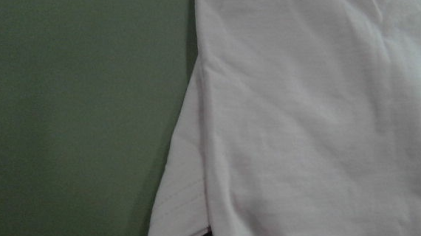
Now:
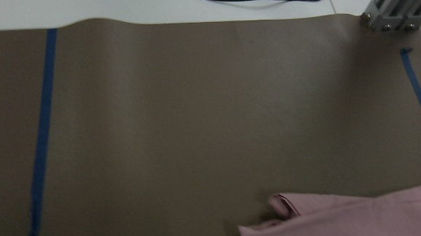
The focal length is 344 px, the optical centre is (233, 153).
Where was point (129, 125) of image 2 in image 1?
out of view
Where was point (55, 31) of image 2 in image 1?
out of view
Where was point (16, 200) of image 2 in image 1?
out of view
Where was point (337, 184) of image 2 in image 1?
out of view
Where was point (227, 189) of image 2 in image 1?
out of view
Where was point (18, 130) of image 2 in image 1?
out of view
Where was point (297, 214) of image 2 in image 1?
out of view
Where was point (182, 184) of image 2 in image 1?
out of view
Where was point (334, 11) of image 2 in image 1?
out of view
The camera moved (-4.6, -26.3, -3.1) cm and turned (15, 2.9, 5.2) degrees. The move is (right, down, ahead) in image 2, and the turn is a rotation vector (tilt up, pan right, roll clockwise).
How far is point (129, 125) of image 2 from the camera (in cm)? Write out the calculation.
In image 1: out of view, so can't triangulate
Estimated depth ≈ 33.0 cm
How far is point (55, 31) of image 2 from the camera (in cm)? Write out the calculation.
In image 1: out of view, so can't triangulate
Estimated depth ≈ 36.6 cm
